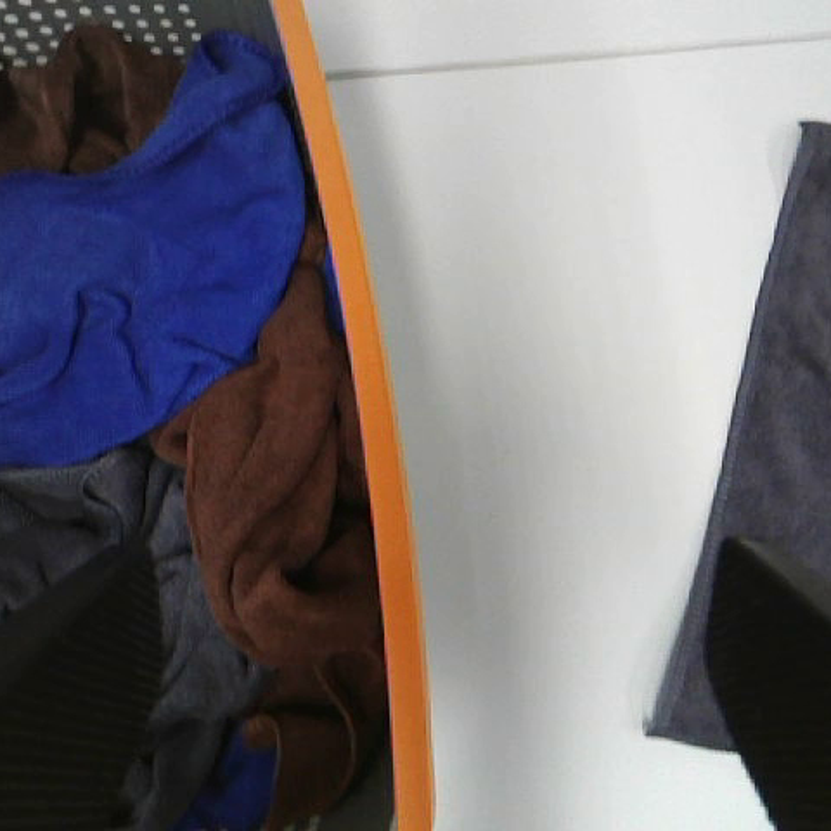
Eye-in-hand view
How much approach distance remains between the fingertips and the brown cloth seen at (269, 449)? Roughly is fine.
Roughly 22 centimetres
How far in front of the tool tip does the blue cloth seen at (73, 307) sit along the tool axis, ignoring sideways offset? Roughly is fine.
Roughly 26 centimetres
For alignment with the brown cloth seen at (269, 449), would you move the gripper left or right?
Left
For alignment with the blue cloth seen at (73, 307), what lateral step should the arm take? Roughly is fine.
Left: 15 centimetres
